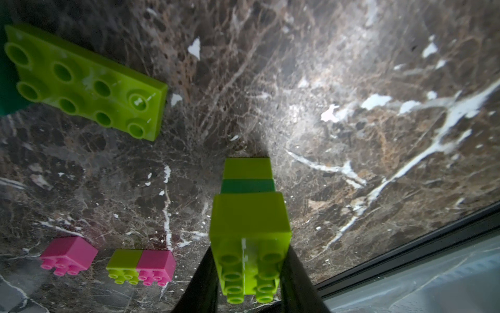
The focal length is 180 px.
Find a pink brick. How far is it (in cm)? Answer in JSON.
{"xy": [70, 253], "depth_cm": 17.5}
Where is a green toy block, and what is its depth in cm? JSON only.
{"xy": [72, 79], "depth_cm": 7.9}
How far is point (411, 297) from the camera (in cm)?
24.4
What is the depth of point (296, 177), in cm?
13.3
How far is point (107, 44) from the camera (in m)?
0.08
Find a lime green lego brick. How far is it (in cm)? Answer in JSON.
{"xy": [240, 167], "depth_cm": 11.4}
